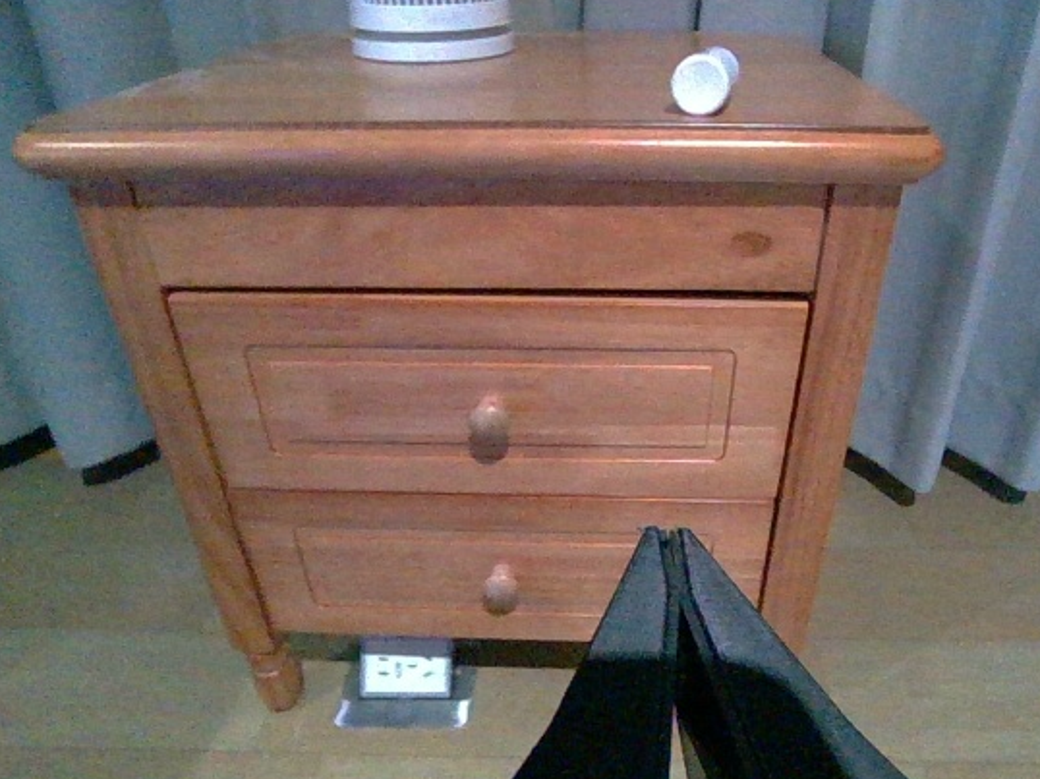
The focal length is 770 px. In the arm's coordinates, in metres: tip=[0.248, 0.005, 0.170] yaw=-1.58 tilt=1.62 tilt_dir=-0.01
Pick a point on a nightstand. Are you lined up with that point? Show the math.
Nightstand: pixel (791, 159)
Going straight down, the gripper lands: below the image
Error right in the image ≈ 0.088 m
Error up in the image ≈ 0.326 m
Image right, in the arm's axes = (cos(yaw), sin(yaw)) = (cos(-1.58), sin(-1.58)) = (-0.009, -1.000)
Image up, in the arm's axes = (-sin(yaw), cos(yaw)) = (1.000, -0.009)
Move = error right × image right + error up × image up = 0.088 × (-0.009, -1.000) + 0.326 × (1.000, -0.009) = (0.325, -0.091) m
New position = tip + move = (0.248, 0.005) + (0.325, -0.091) = (0.573, -0.086) m
Length of the move = √(0.325² + (-0.091)²) = 0.337 m
Lined up (within 0.02 m)? 0.337 ≥ 0.02, so no
